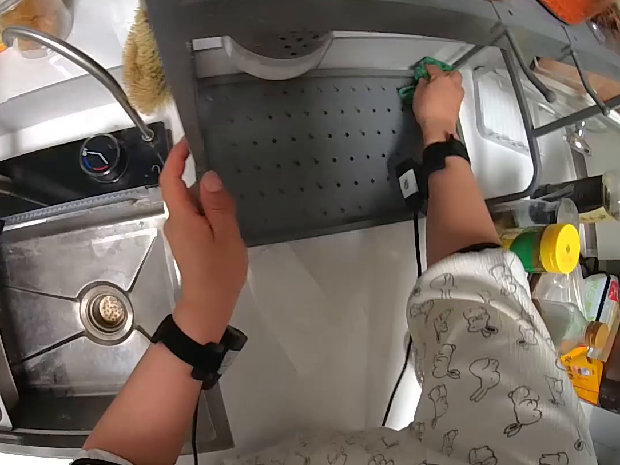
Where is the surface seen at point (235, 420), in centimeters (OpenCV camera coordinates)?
(-9.0, 25.9, 42.2)

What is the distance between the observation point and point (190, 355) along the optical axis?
0.265m

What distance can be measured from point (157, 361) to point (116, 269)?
387mm

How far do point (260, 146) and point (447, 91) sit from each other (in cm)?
25.7

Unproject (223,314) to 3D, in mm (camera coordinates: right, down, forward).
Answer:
(-70, 69, 278)

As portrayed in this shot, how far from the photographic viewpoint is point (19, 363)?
0.503 metres

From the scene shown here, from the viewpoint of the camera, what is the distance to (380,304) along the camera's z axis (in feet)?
1.607

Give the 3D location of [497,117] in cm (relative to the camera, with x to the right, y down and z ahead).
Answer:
(35.5, -20.1, 55.7)

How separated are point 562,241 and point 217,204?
13.79 inches

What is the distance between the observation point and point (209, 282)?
0.848ft

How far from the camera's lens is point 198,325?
0.265 meters

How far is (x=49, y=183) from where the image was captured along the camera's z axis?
0.997 metres

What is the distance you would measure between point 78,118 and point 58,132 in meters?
0.036

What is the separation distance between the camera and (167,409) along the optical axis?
25.1 cm

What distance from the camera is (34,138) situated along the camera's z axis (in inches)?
13.87

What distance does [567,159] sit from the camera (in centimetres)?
61.9
